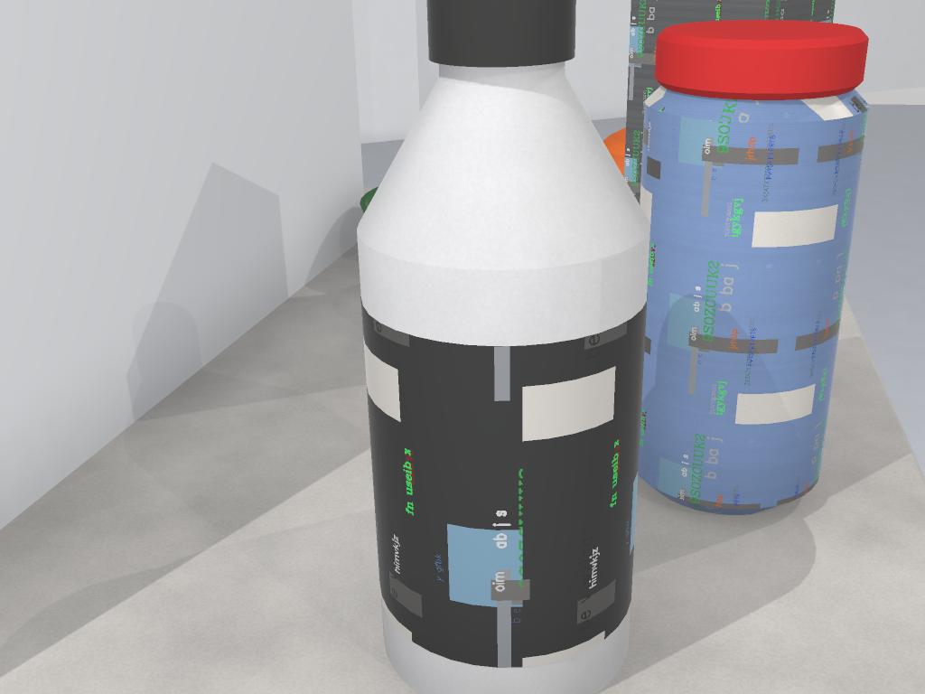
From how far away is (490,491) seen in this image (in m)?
0.211

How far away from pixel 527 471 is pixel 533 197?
0.186 feet

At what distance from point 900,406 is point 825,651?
1.710m

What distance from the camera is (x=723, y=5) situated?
0.413 meters

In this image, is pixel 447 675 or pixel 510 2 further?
pixel 447 675

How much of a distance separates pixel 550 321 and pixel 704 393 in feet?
0.364

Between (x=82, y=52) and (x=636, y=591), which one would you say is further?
(x=82, y=52)

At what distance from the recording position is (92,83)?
0.338 metres

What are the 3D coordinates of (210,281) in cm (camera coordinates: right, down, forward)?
(-10.6, -2.8, 42.5)

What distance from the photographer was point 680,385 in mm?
296

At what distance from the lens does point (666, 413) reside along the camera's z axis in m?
0.303

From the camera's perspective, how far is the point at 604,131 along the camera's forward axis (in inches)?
163.25

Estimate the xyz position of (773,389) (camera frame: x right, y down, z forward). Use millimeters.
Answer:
(89, 12, 288)

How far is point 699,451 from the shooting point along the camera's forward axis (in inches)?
11.82

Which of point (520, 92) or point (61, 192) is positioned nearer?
point (520, 92)

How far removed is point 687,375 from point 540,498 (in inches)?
3.85

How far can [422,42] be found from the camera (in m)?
2.570
